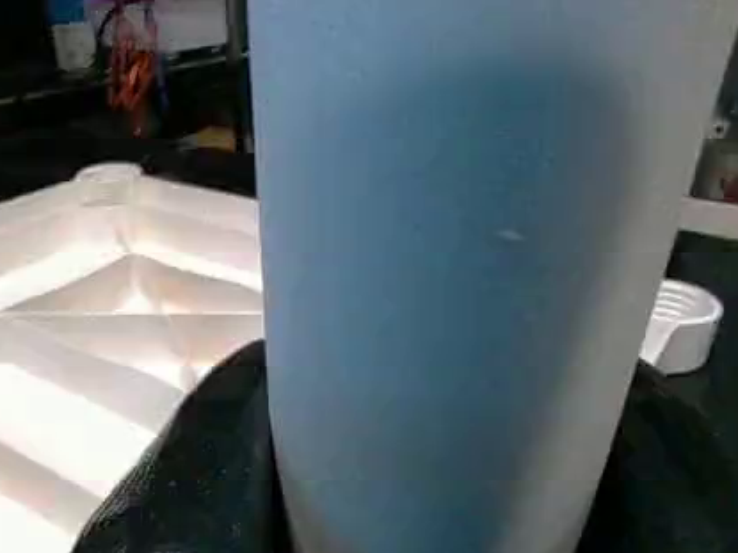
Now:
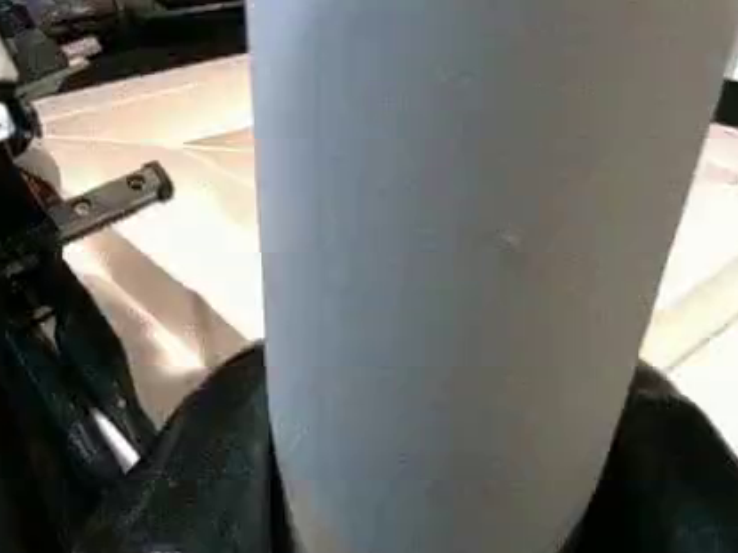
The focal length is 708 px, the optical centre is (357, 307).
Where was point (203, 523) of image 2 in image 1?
on the gripper
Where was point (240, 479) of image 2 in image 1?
on the gripper
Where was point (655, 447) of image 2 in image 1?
on the gripper
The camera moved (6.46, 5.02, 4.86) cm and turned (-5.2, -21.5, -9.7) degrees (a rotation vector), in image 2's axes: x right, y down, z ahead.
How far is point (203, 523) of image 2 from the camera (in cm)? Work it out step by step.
Same point in image 1: it moves with the camera, so can't triangulate
Depth ≈ 6.0 cm
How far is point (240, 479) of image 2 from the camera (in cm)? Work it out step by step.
Same point in image 1: it moves with the camera, so can't triangulate
Depth ≈ 6.6 cm
